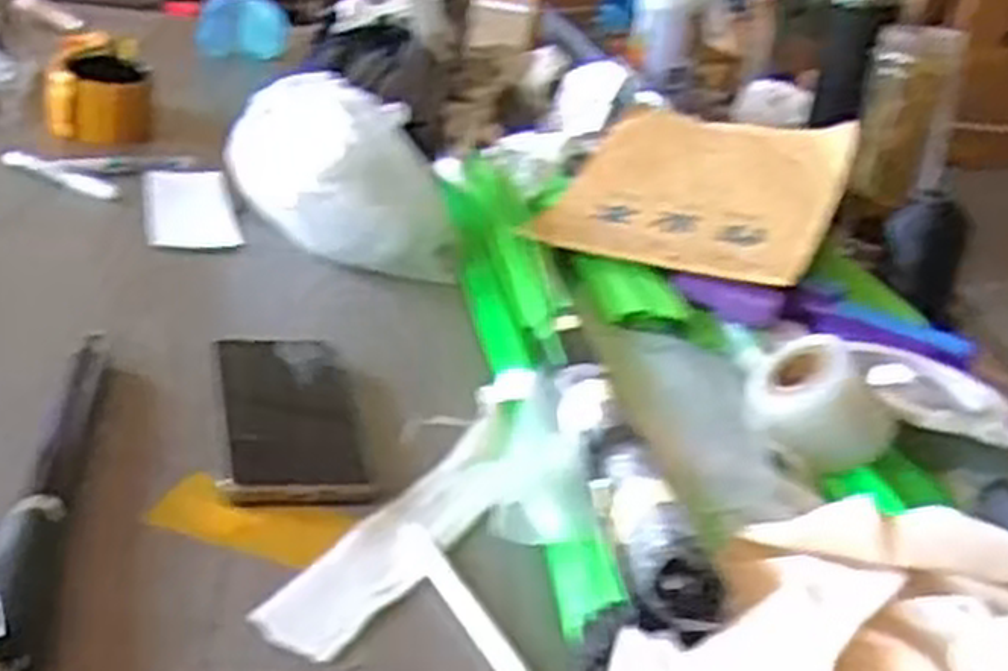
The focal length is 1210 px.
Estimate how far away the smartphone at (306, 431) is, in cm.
63.7
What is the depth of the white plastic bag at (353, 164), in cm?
87.8
